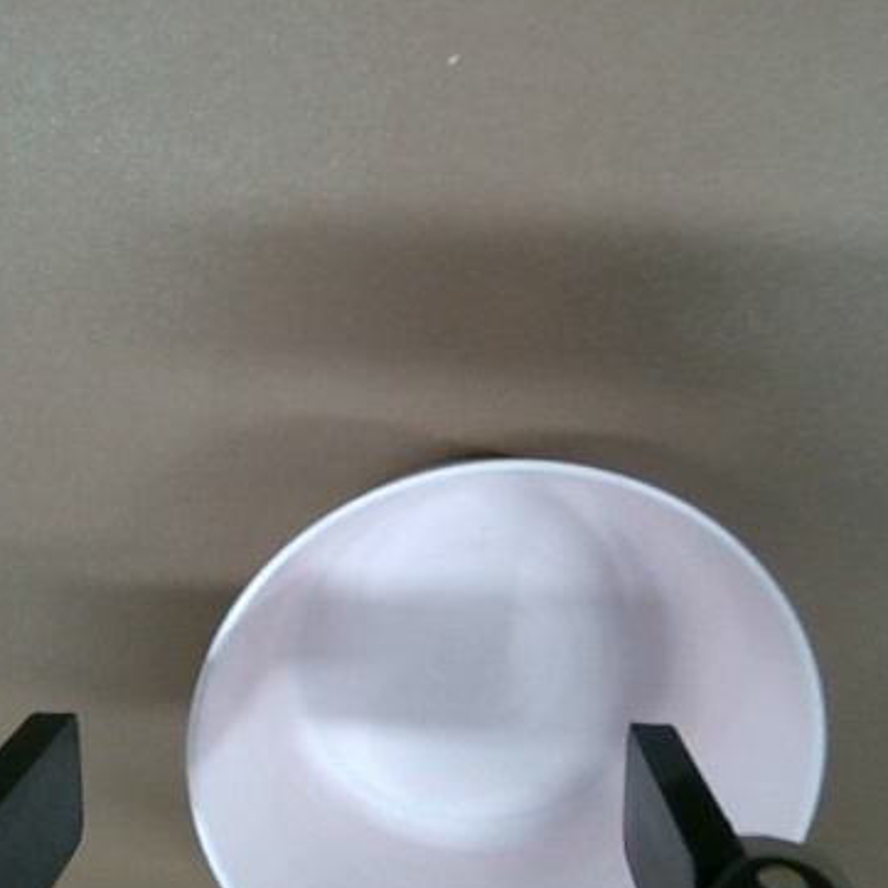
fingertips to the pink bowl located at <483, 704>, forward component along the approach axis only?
55mm forward.
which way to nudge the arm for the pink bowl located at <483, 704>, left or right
Going by the photo, right.
